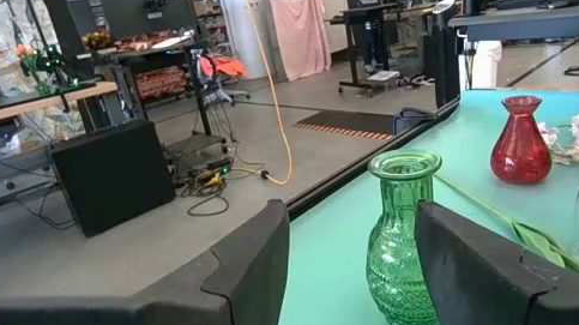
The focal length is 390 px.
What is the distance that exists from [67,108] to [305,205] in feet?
7.898

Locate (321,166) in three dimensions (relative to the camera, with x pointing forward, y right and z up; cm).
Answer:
(273.6, 23.3, -2.4)

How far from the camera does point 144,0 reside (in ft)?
9.503

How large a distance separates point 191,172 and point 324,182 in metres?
2.565

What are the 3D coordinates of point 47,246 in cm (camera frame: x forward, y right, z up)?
(246.5, -145.9, -50.6)

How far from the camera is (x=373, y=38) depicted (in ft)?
14.331

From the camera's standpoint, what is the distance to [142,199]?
8.459 feet

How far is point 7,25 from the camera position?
411.0cm

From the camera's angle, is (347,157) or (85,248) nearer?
(85,248)

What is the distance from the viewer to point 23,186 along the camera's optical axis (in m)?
3.312

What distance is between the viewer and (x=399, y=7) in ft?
13.555

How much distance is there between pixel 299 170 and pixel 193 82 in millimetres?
1293

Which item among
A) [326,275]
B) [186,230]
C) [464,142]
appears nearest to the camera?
[326,275]

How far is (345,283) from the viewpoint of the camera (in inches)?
14.30

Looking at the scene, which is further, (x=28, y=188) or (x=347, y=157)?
(x=28, y=188)

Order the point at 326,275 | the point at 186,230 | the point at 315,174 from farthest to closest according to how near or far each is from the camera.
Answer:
the point at 315,174 → the point at 186,230 → the point at 326,275

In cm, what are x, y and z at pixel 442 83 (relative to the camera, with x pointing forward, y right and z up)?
(210.2, 86.1, 44.3)

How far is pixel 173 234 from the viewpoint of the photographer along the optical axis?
227.7 cm

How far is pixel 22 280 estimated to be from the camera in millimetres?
2156

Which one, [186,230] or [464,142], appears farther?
[186,230]

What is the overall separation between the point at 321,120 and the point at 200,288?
3.710 metres

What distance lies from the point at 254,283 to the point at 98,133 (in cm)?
263.3

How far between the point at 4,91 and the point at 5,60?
242 mm
